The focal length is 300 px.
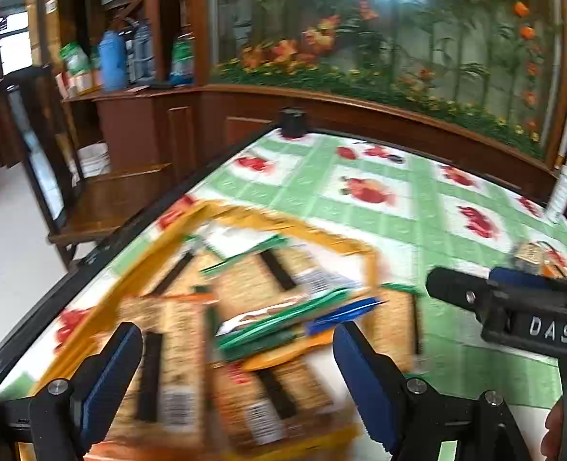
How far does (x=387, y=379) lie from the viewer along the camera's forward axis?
0.077m

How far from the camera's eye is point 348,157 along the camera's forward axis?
0.563 metres

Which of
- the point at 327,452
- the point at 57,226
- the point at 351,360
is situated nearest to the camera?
the point at 351,360

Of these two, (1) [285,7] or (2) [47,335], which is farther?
(1) [285,7]

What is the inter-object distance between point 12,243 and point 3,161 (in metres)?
1.932

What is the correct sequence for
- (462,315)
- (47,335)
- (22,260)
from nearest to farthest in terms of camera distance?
(47,335) → (462,315) → (22,260)

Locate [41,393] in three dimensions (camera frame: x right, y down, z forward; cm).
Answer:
(-6.4, 4.5, 5.2)

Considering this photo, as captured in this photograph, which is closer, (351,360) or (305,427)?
(351,360)

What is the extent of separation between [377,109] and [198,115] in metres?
0.863

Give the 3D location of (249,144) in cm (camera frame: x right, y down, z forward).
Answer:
(-6.1, -16.3, 54.9)

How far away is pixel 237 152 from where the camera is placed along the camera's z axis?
512 mm

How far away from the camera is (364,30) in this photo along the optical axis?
103.7 cm

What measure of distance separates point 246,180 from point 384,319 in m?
0.299

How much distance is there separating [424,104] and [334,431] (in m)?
1.342

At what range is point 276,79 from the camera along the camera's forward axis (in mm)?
1243

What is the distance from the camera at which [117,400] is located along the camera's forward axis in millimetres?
73

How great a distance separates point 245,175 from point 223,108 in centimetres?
104.3

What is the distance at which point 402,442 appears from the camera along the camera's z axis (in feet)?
0.181

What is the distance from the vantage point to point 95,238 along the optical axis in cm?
73.3

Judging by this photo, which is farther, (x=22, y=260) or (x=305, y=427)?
(x=22, y=260)

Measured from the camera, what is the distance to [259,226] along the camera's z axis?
0.306 m

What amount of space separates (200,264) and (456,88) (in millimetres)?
1376

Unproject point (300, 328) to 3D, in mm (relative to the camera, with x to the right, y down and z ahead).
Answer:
(12, 62, 184)
